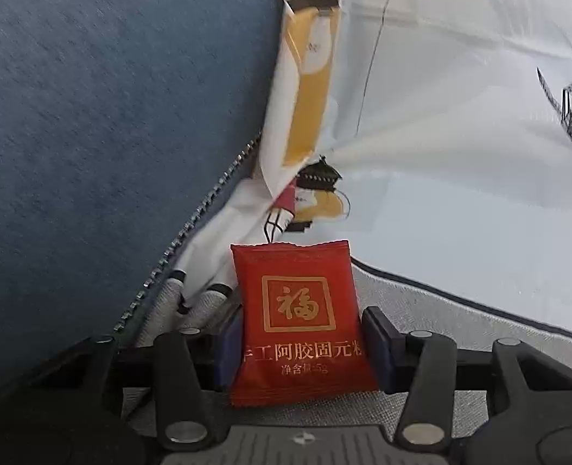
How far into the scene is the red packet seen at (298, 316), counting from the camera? 149 millimeters
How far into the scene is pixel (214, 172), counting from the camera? 194 millimeters
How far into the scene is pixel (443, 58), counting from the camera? 257 millimeters
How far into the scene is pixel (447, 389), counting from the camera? 74 millimeters
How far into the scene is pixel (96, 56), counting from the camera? 109 millimeters
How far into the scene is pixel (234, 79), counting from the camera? 177 millimeters
